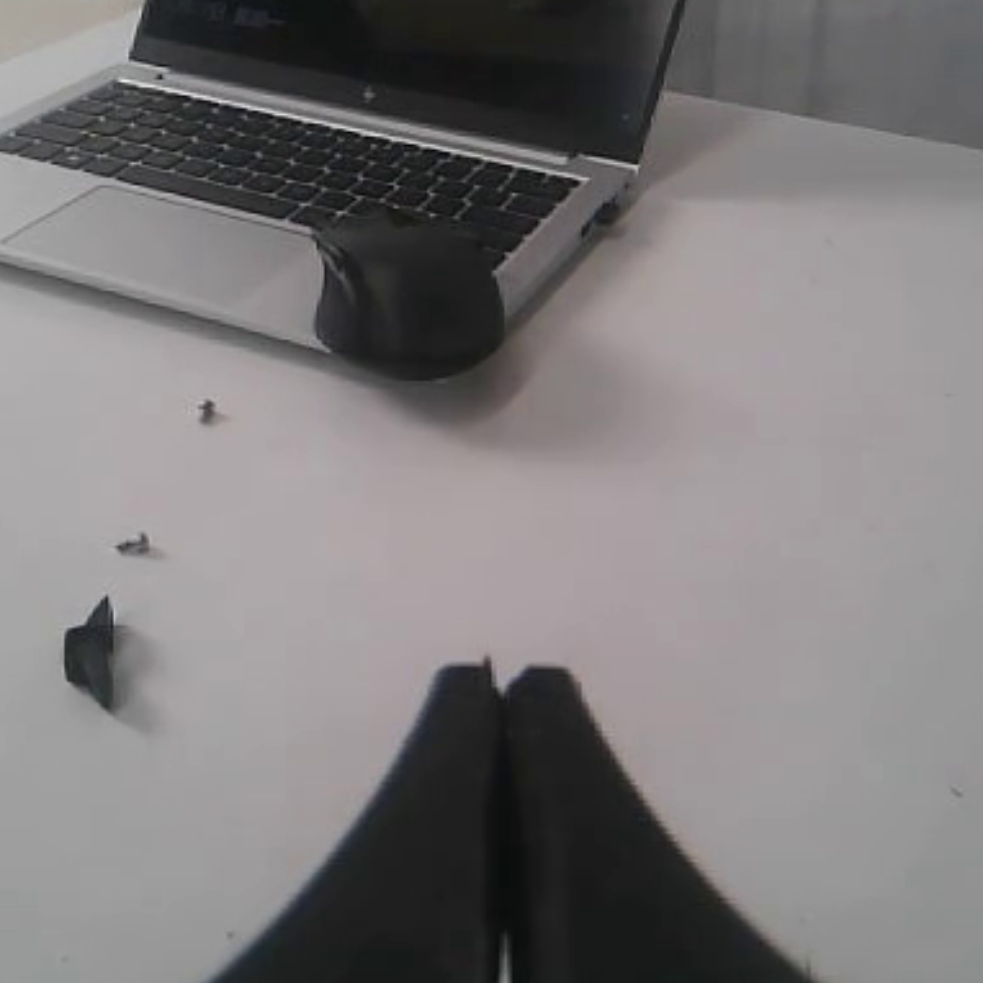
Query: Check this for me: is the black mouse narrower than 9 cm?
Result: Yes.
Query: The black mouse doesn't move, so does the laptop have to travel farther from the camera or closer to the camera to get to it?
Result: Closer.
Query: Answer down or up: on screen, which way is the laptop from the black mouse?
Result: Up.
